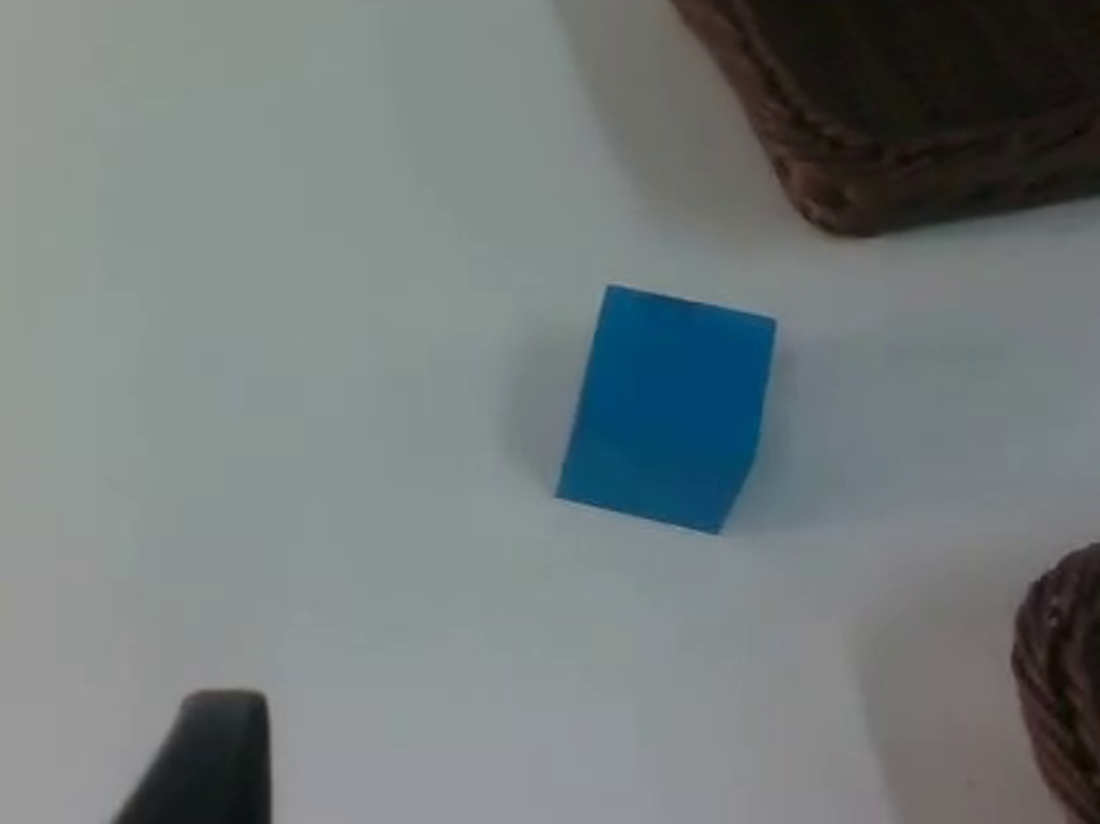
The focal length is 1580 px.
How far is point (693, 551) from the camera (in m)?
0.472
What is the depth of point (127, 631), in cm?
46.0
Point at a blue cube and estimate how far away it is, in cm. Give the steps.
Position in the image: (667, 406)
Edges: (644, 519), (696, 303)
Apparent size = √((696 − 644)² + (519 − 303)²) = 222 px
Real size ≈ 6.6 cm
Distance = focal length × real size / apparent size = 1580 × 6.6 / 222 = 47.0 cm
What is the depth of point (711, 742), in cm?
44.0
